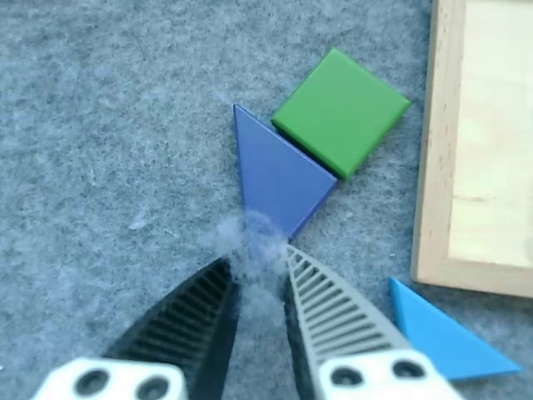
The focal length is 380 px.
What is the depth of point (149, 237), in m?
0.140
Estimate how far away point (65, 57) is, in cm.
15.5
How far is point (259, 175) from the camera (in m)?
0.128
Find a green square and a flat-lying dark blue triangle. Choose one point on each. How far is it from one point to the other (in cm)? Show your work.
Green square: pixel (341, 110), depth ≈ 13.0 cm
Flat-lying dark blue triangle: pixel (286, 185), depth ≈ 12.7 cm
Difference in the image plane ≈ 3.2 cm
Depth difference = 13.0 - 12.7 = 0.3 cm
Straight-line distance = √(difference in the image plane² + depth difference²) = √(3.2² + 0.3²) = 3.2 cm
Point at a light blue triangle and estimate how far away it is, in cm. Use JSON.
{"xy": [460, 354], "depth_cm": 11.6}
